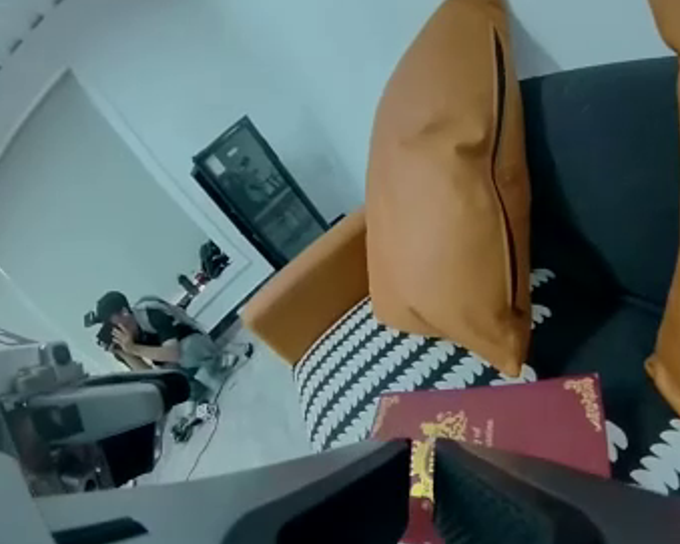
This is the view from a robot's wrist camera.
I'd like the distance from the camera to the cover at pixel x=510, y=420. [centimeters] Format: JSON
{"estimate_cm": 24.6}
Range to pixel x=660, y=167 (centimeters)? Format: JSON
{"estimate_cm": 19.3}
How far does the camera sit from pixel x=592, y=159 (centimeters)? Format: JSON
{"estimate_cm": 27.1}
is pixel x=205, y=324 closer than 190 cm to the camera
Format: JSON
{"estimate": false}
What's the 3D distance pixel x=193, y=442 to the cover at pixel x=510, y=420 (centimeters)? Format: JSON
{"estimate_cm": 197.2}
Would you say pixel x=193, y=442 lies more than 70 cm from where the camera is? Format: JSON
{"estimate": true}
